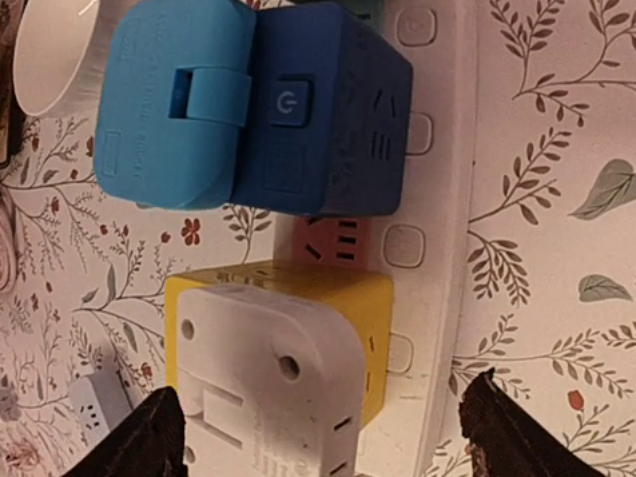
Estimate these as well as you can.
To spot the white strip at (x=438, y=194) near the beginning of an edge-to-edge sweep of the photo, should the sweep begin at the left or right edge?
right
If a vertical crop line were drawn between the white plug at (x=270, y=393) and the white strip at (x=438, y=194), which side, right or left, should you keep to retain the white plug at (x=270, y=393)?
left
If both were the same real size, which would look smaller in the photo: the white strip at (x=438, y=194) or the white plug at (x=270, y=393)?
the white strip
